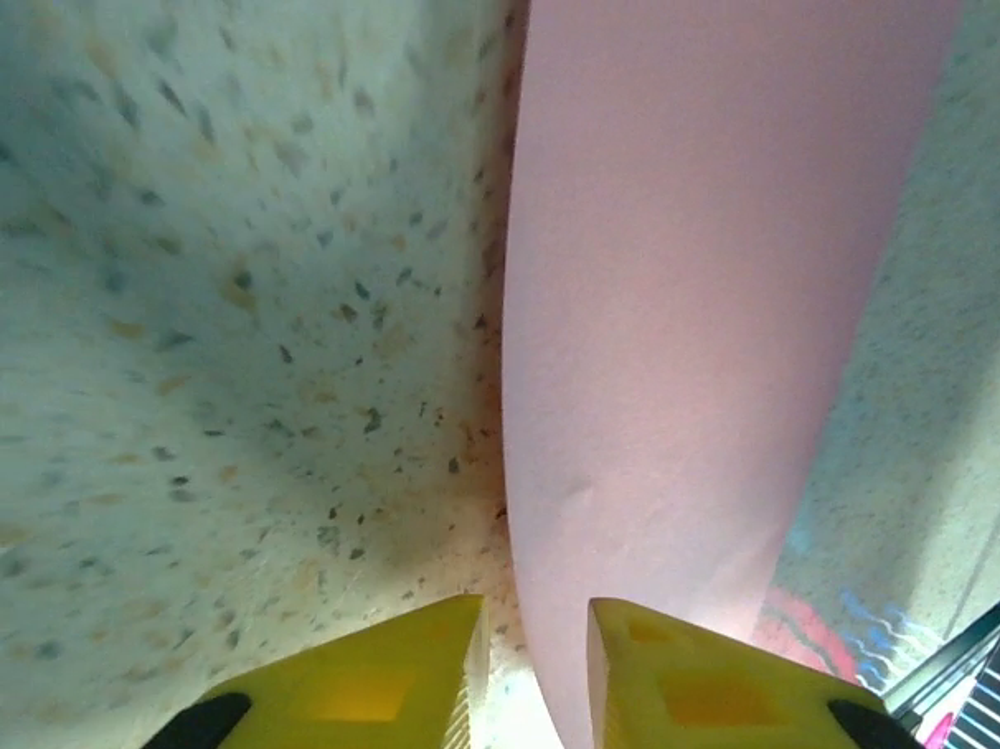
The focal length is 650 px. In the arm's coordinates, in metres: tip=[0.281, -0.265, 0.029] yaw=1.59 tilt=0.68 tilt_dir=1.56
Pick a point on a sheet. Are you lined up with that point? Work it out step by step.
Sheet: pixel (693, 330)
Going straight down, the gripper lands at: (459, 553)
Gap right in the image ≈ 0.053 m
Gap up in the image ≈ 0.027 m
Image right, in the arm's axes = (cos(yaw), sin(yaw)) = (cos(1.59), sin(1.59)) = (-0.019, 1.000)
Image up, in the arm's axes = (-sin(yaw), cos(yaw)) = (-1.000, -0.019)
Move = gap right * image right + gap up * image up = 0.053 * (-0.019, 1.000) + 0.027 * (-1.000, -0.019) = (-0.028, 0.052) m
Goal = tip + move = (0.281, -0.265) + (-0.028, 0.052) = (0.253, -0.213) m
Distance to move = sqrt((-0.028)^2 + 0.052^2) = 0.059 m
Lined up (within 0.02 m)? 0.059 >= 0.02, so no
